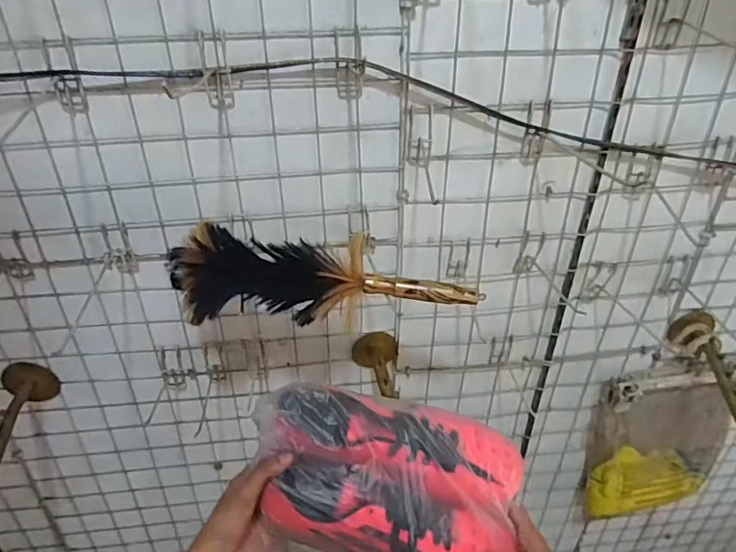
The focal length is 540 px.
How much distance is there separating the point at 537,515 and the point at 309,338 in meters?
0.677

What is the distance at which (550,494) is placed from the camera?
109.4 cm

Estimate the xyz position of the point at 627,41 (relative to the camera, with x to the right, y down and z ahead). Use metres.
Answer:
(0.291, -0.263, 0.609)

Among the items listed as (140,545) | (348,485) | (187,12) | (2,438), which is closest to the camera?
(348,485)

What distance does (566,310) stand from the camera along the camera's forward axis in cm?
82.5

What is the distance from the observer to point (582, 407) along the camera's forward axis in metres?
0.961

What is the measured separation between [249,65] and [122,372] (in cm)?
48.4

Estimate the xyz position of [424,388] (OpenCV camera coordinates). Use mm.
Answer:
(92, 182, 875)

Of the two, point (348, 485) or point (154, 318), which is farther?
point (154, 318)

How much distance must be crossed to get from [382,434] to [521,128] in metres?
0.394

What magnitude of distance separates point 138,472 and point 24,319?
351 millimetres

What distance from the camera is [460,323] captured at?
2.663ft

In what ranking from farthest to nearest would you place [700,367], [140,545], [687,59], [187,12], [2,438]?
[140,545], [700,367], [2,438], [687,59], [187,12]

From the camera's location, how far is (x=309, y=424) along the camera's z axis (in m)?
0.500

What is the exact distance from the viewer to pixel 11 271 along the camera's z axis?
2.158 feet

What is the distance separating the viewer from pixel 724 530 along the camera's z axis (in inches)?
50.23

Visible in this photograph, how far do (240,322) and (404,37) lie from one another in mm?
431

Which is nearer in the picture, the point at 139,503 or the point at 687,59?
the point at 687,59

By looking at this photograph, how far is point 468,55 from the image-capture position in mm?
595

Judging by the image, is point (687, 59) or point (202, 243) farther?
point (687, 59)

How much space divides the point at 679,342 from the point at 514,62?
0.555 metres

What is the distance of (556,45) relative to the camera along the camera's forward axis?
601mm

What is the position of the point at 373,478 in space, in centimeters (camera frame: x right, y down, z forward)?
(0.5, 18.0, 47.7)
